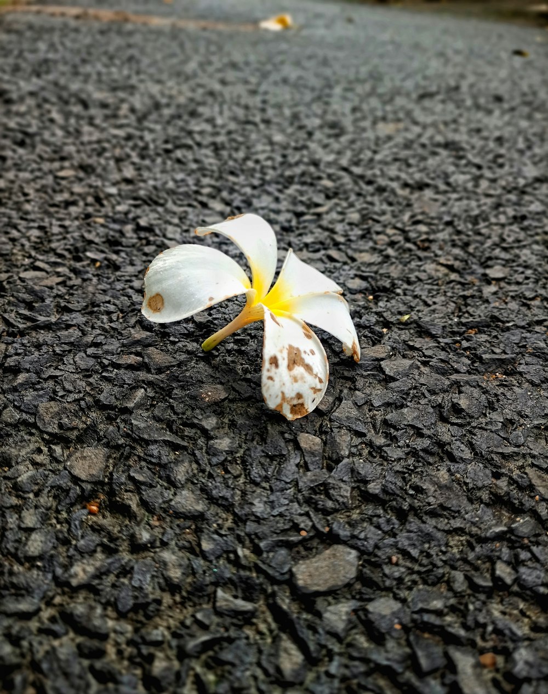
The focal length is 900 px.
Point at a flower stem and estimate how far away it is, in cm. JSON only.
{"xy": [234, 326], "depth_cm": 26.9}
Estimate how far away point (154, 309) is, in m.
0.250
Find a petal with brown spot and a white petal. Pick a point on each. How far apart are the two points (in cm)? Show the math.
Petal with brown spot: pixel (291, 368), depth ≈ 24.5 cm
White petal: pixel (189, 282), depth ≈ 24.9 cm
Gap across the image ≈ 3.7 cm
Depth gap = 24.9 − 24.5 = 0.4 cm
Straight-line distance = √(gap across the image² + depth gap²) = √(3.7² + 0.4²) = 3.7 cm
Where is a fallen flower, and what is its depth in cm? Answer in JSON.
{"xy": [272, 306], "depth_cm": 26.3}
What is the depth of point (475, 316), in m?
0.309
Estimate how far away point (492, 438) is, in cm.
26.0
